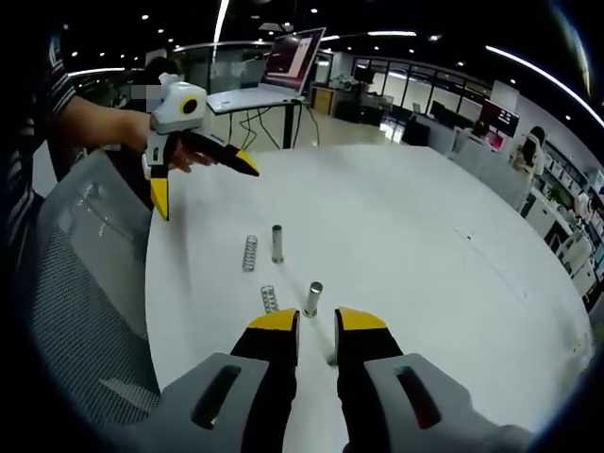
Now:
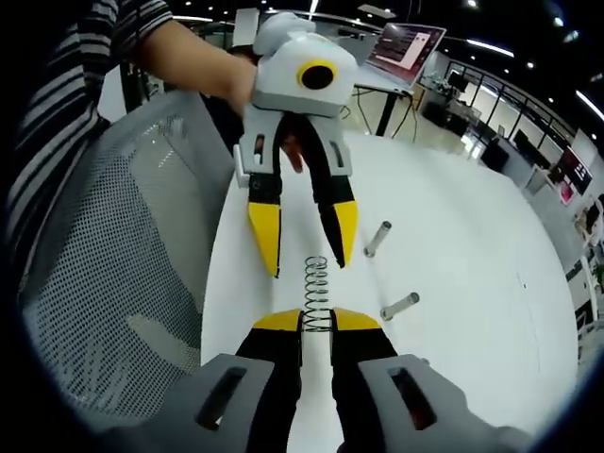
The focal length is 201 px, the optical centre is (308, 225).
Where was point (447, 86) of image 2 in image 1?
[355, 82]
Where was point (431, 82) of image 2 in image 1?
[339, 83]
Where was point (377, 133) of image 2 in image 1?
[284, 146]
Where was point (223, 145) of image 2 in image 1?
[138, 197]
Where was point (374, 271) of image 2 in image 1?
[286, 274]
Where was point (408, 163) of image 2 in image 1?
[311, 166]
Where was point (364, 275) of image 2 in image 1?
[279, 280]
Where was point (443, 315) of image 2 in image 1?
[373, 294]
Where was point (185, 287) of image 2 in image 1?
[134, 331]
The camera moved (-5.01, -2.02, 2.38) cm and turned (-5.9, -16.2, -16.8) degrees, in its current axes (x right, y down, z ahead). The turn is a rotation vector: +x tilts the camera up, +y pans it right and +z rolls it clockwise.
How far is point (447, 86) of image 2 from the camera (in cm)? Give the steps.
In image 1: (355, 82)
Lens distortion: too large to triangulate
Depth by eye: about 273.7 cm
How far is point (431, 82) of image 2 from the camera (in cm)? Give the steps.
In image 1: (339, 83)
Lens distortion: too large to triangulate
Depth by eye: about 301.9 cm
